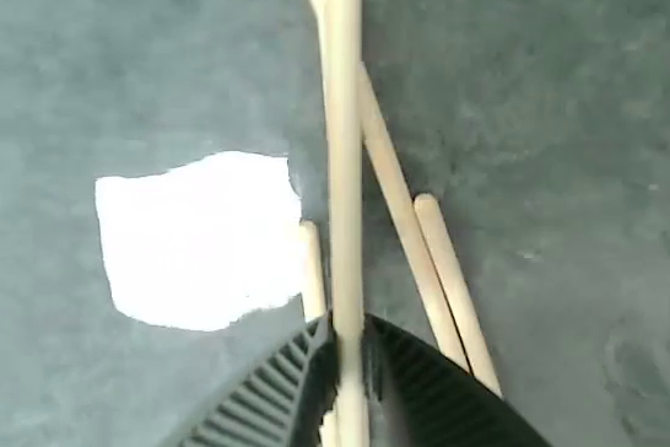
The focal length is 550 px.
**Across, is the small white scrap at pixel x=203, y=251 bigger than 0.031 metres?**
Yes

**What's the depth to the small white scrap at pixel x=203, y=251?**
0.141 metres

